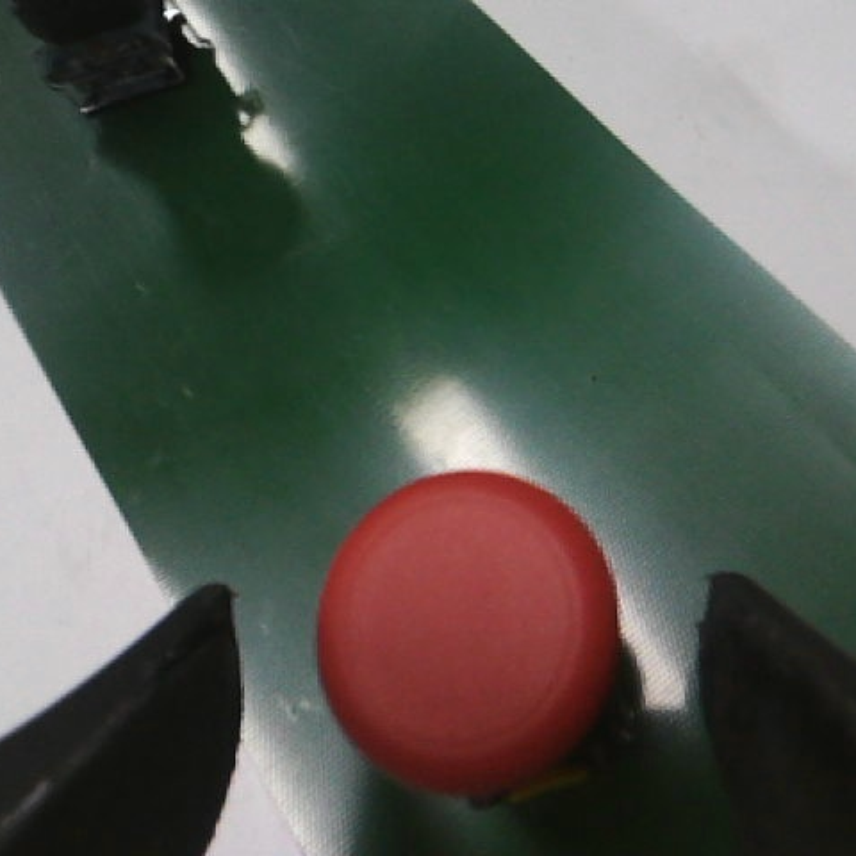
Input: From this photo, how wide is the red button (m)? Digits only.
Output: 0.041
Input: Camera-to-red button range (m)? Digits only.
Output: 0.115
